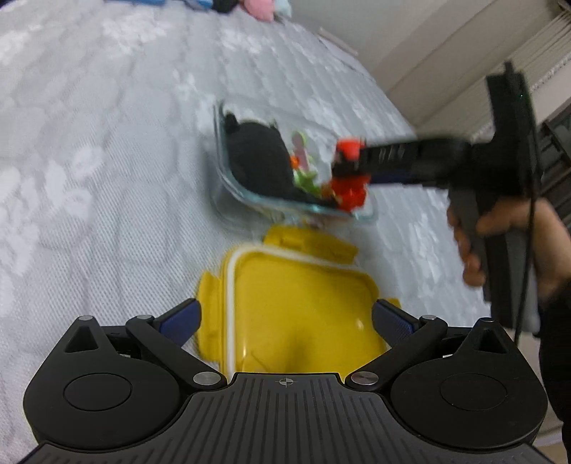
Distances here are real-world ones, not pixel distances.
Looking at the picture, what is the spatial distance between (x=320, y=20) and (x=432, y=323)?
4.492 feet

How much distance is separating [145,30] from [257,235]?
403mm

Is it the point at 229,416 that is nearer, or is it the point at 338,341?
the point at 229,416

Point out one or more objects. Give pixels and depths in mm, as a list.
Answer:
- red toy [351, 189]: 249 mm
- container [228, 178]: 193 mm
- yellow lid [295, 296]: 234 mm

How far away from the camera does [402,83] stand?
135.1cm

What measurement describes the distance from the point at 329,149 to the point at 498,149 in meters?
0.314

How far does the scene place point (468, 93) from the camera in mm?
1325

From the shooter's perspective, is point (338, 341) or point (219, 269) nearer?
point (219, 269)

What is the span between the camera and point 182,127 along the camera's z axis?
0.256 metres

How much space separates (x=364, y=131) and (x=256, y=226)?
1.466 feet

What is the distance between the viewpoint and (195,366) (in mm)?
66

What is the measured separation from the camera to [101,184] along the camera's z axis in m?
0.175

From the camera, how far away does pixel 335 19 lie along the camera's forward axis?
3.195ft

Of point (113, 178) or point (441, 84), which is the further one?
point (441, 84)

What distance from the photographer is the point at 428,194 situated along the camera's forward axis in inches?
25.14

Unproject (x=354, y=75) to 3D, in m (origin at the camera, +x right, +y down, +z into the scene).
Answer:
(0.266, -0.604, 0.886)

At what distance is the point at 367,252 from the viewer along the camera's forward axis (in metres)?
0.336

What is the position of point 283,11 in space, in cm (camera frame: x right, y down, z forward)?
(-0.7, -77.2, 70.4)
